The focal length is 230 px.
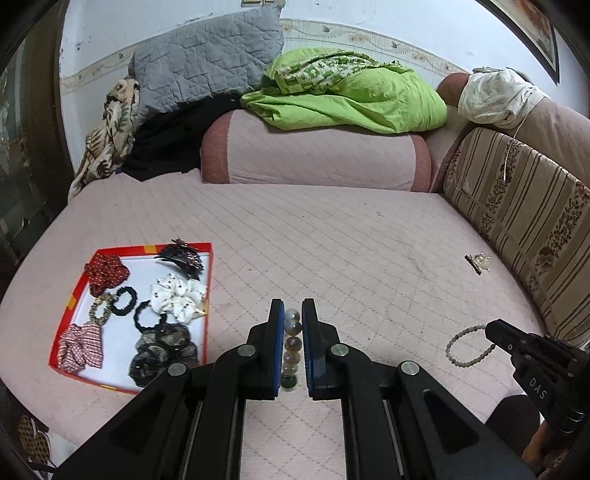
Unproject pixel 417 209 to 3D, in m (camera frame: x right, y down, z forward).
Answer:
(0.375, -0.115, 0.609)

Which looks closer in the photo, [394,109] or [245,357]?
[245,357]

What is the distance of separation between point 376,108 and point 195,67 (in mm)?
621

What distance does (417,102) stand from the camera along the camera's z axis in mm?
571

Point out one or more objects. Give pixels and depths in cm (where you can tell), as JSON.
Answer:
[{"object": "green blanket", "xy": [354, 99], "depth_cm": 60.2}, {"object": "striped cushion", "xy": [524, 221]}, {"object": "red-rimmed white tray", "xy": [76, 299]}, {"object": "pink bolster", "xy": [313, 155], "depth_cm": 64.5}, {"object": "clear hair clip", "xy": [478, 261]}, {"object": "large-bead pearl bracelet", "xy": [292, 342]}]

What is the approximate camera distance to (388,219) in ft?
1.796

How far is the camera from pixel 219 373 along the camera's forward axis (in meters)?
0.065

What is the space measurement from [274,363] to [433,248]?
0.520 metres

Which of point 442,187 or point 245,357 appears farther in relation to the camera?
point 442,187

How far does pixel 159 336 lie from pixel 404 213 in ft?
2.048

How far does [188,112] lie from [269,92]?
28.1 cm

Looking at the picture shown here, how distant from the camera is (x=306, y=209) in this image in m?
0.549

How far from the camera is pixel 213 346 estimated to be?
0.270 metres

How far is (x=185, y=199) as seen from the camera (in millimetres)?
556

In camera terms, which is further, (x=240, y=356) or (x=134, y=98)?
(x=134, y=98)

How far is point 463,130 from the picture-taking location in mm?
575

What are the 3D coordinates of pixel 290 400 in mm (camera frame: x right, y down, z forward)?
(-3, 179, 222)

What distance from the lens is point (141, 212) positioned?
0.489 m
